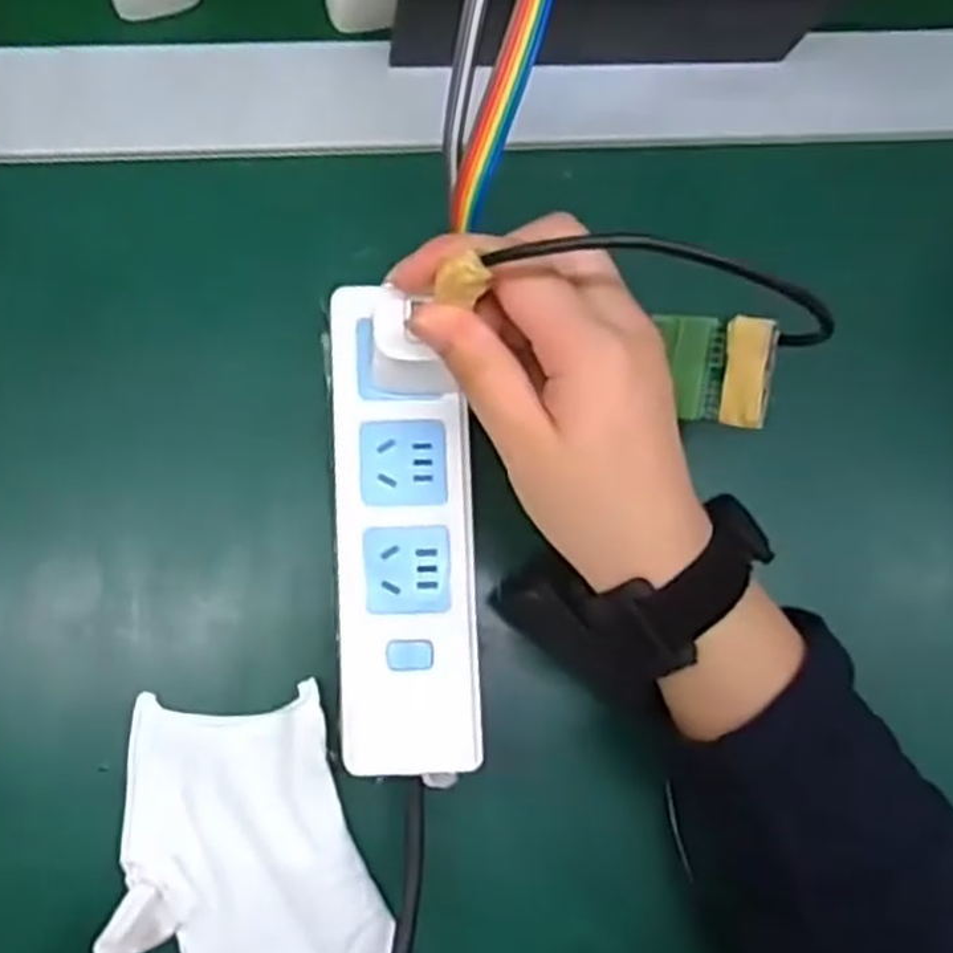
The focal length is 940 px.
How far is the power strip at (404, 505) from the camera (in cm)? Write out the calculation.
Edge pixels: (392, 287), (407, 778)
Actual span ≈ 19.8 cm
Span in the image = √((407 - 392)² + (778 - 287)²) = 491 px
Distance from the camera = focal length · actual span / span in the image = 940 · 19.8 / 491 = 37.9 cm
